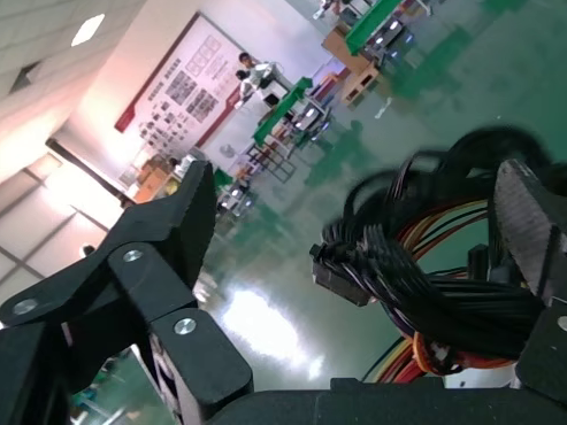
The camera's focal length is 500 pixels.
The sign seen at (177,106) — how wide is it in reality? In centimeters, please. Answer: 100.7 centimeters.
